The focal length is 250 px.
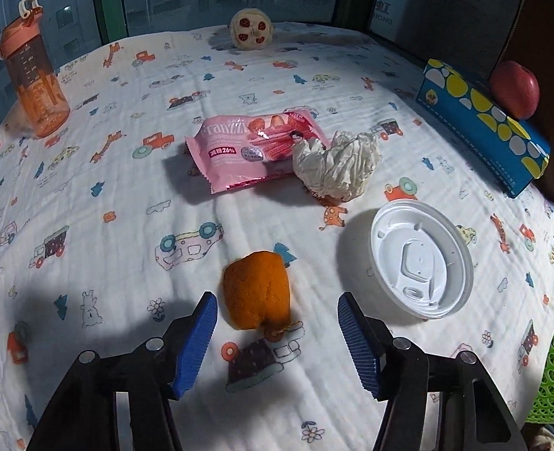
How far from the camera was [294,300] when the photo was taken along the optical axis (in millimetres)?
145

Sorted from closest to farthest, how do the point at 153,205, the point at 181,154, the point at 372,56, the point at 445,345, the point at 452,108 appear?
the point at 445,345
the point at 153,205
the point at 181,154
the point at 452,108
the point at 372,56

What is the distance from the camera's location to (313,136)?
21.1 cm

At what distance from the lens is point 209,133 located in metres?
0.177

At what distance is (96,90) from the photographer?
291 millimetres

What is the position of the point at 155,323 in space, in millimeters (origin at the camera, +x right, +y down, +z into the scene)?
(-75, 60, 130)

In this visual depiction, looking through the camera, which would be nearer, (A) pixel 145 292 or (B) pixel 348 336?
(B) pixel 348 336

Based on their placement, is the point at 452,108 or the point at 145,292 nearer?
the point at 145,292

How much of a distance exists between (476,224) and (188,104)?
1.132 feet

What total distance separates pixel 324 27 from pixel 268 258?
0.630 metres

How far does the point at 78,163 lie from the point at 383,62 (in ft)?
1.859

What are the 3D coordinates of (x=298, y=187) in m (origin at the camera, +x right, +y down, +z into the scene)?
(0.017, -0.030, 0.193)

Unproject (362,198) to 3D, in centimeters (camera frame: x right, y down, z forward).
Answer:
(7.0, -2.2, 19.2)

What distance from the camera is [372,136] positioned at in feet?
0.501

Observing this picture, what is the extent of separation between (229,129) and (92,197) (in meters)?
0.139

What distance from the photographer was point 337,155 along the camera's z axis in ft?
0.492

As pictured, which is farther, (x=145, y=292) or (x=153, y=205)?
(x=153, y=205)

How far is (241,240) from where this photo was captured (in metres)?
0.164

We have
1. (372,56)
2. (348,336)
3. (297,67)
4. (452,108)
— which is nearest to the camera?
(348,336)

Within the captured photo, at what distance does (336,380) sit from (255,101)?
0.280 m

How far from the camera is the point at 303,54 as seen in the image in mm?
368

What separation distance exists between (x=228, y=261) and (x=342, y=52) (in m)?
0.486

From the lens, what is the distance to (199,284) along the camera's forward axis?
14.6 centimetres
